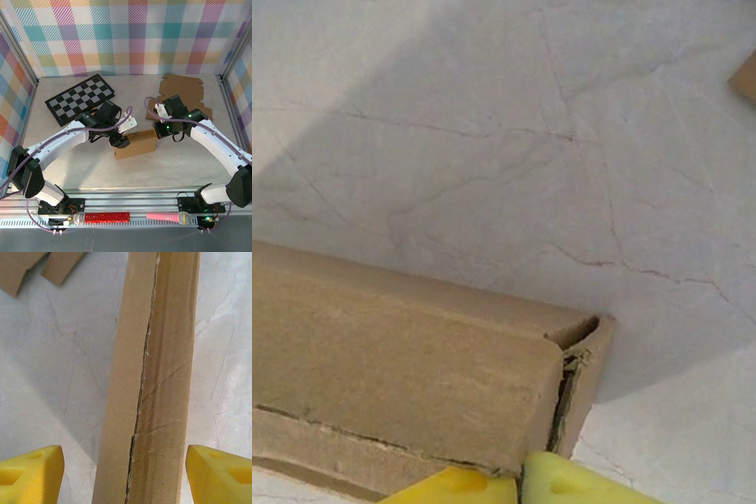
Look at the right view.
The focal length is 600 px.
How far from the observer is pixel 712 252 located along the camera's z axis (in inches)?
9.45

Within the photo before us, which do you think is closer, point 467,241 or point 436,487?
point 436,487

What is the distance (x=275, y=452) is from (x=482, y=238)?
16.3 centimetres

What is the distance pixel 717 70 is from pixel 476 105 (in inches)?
3.97

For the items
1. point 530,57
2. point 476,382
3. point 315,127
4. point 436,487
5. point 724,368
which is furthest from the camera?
point 315,127

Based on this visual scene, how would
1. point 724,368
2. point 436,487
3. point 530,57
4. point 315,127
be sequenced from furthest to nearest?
point 315,127, point 530,57, point 724,368, point 436,487

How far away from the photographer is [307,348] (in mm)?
112

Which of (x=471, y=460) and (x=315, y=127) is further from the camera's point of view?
(x=315, y=127)

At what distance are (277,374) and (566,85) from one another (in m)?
0.188

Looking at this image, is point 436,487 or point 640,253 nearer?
point 436,487

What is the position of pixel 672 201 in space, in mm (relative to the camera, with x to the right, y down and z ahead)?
(68, -20, 244)

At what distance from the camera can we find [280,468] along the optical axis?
10.9 centimetres

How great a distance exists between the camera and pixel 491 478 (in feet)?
0.270

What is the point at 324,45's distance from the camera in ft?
0.925

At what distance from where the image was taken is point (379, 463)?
97 mm

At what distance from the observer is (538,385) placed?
0.329 feet

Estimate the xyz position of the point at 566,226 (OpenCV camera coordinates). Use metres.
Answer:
(0.026, -0.011, 0.253)

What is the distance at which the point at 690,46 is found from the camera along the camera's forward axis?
0.803 ft

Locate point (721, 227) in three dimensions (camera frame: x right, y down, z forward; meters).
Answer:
(0.087, -0.010, 0.239)

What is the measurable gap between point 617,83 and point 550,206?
5.8 cm

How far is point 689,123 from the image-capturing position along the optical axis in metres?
0.244

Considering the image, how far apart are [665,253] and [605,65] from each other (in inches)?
3.25
